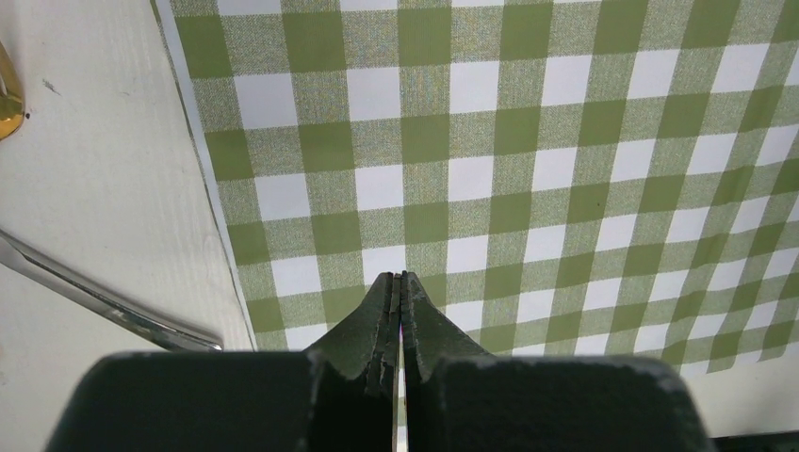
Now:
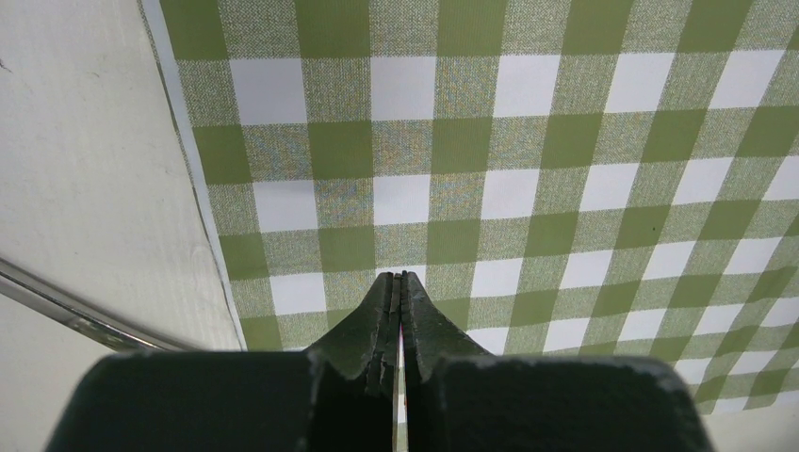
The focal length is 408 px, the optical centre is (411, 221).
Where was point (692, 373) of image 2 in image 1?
[654, 338]
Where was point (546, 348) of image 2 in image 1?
[519, 320]
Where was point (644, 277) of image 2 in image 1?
[597, 248]
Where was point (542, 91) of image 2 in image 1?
[488, 91]
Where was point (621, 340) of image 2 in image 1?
[585, 309]
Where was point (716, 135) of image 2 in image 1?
[637, 120]
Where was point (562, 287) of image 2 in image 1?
[525, 261]
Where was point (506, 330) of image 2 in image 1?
[481, 303]
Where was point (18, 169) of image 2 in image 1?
[61, 175]
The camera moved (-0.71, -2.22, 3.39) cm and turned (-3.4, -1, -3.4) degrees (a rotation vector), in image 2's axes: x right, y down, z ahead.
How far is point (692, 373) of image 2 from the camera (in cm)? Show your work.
Same point in image 1: (654, 338)
Lens distortion: small
With the camera's turn undone = (654, 338) rotated by (3.4, 1, 3.4) degrees = (653, 328)
Parallax in y = 328 - 373 = -45 px
Pixels from centre = 328 - 221 = 107 px
Depth = (focal length * move down - pixels from centre * move ahead) / parallax = (408 * (-2.22) - 107 * 3.39) / (-45) = (-905.76 - 362.73) / (-45) = -1268.49 / (-45) = 28.2 cm
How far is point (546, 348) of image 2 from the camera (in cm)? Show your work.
Same point in image 1: (519, 320)
Lens distortion: small
With the camera's turn undone = (519, 320) rotated by (3.4, 1, 3.4) degrees = (520, 301)
Parallax in y = 301 - 348 = -47 px
Pixels from centre = 301 - 221 = 80 px
Depth = (focal length * move down - pixels from centre * move ahead) / parallax = (408 * (-2.22) - 80 * 3.39) / (-47) = (-905.76 - 271.2) / (-47) = -1176.96 / (-47) = 25.0 cm
